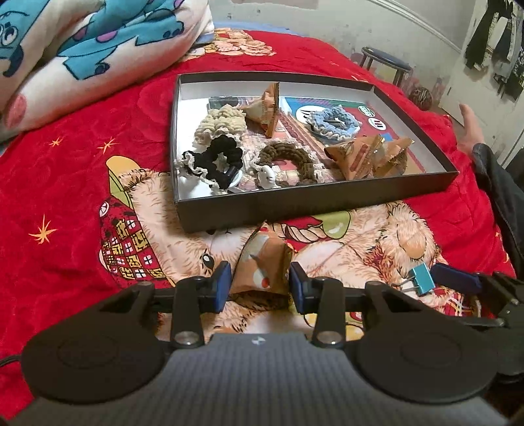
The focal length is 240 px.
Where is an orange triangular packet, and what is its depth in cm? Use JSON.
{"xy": [262, 265], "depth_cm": 14.1}
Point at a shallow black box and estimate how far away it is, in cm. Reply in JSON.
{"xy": [314, 197], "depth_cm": 18.5}
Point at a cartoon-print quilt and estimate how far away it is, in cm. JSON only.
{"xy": [82, 49], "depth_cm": 23.5}
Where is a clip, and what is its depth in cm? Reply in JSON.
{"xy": [422, 279], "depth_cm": 17.4}
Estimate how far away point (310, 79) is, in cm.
32.9
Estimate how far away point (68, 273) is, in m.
0.14
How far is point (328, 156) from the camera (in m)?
0.24
